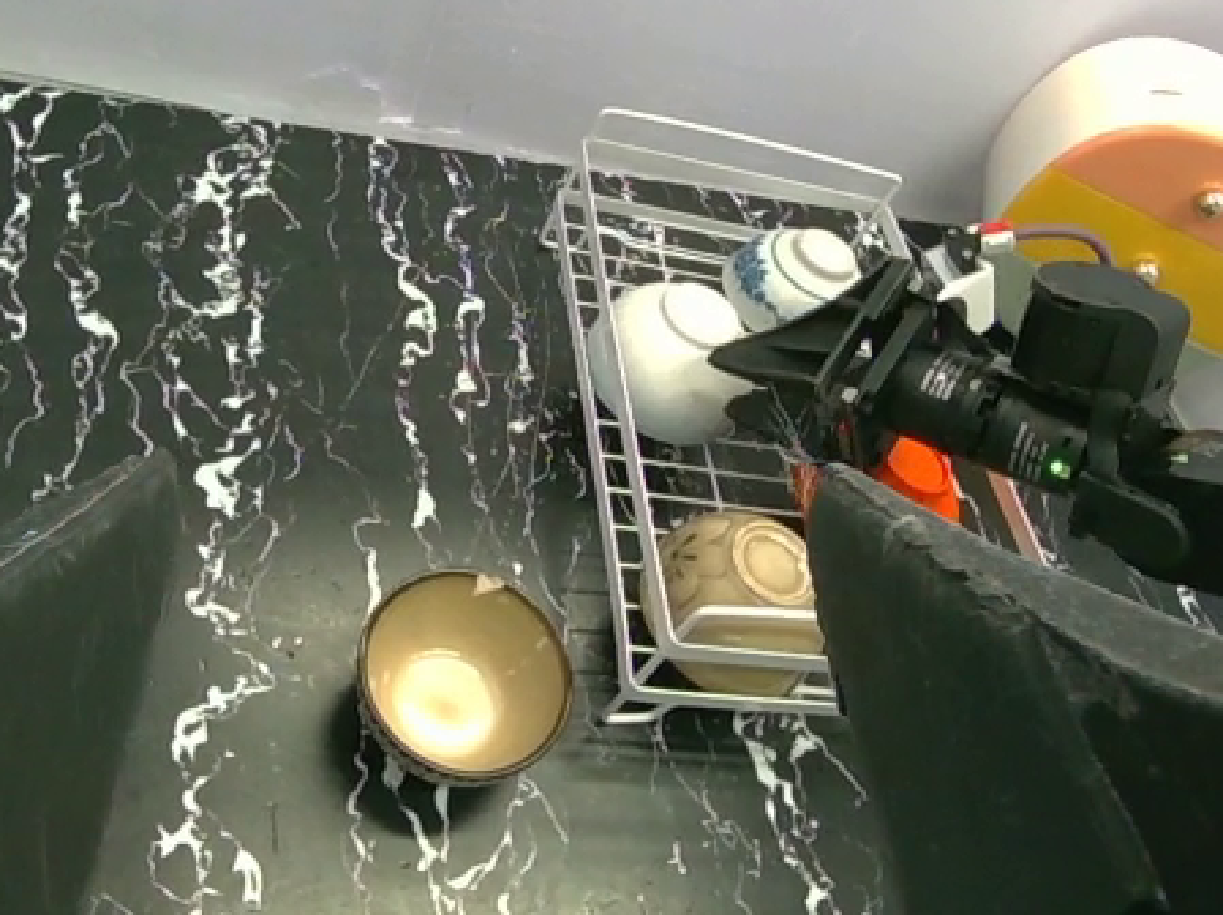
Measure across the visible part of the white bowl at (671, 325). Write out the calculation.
Physical size ≈ 10.2 cm
Opposite edges: (657, 285), (678, 442)
Size in the image = √((678 − 657)² + (442 − 285)²) = 158 px
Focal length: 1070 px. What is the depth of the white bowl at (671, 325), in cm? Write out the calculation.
Depth = focal length × physical size / size in the image = 1070 × 10.2 / 158 = 69.1 cm
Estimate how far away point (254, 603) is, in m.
0.59
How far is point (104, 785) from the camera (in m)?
0.12
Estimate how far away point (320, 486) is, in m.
0.65
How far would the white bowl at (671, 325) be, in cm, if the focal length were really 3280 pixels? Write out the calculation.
Depth = focal length × physical size / size in the image = 3280 × 10.2 / 158 = 211.7 cm
